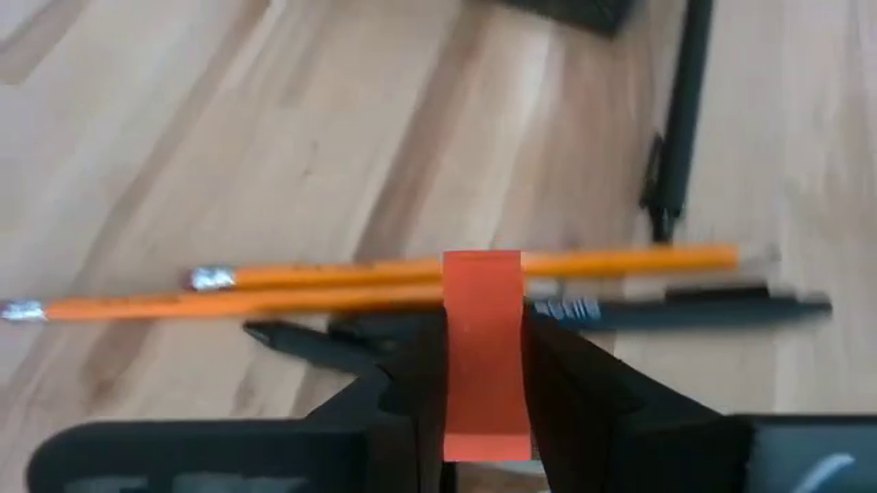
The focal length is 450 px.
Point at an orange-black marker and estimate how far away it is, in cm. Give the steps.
Location: (483, 315)
Edge pixels: (487, 252), (487, 459)
Apparent size = 459 - 252 = 207 px
True size ≈ 4.5 cm
Distance from the camera = focal length · true size / apparent size = 450 · 4.5 / 207 = 9.8 cm
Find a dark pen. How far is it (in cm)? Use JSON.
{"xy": [687, 308], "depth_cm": 12.7}
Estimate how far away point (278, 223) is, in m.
0.158
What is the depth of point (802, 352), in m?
0.126
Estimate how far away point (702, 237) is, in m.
0.142
